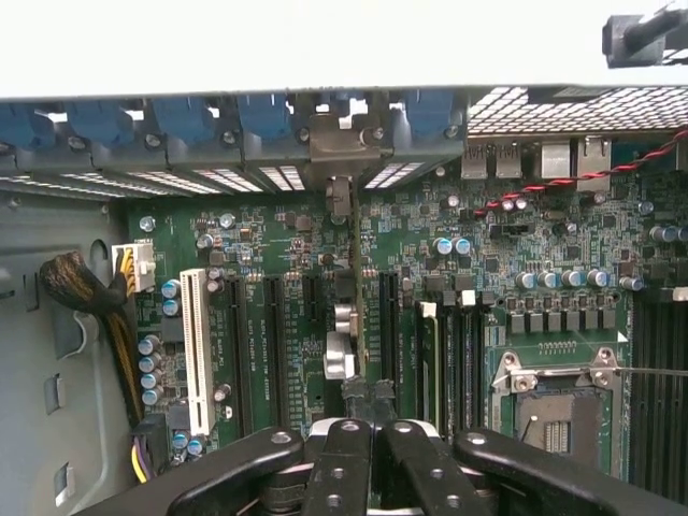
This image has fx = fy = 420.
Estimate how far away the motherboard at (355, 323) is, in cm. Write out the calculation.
Real size ≈ 27.7 cm
Endpoints: (138, 328), (635, 317)
Apparent size = √((635 - 138)² + (328 - 317)²) = 497 px
Depth = focal length · real size / apparent size = 420 · 27.7 / 497 = 23.4 cm
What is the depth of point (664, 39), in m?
0.078
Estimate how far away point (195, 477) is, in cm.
7.9
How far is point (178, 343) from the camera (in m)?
0.228
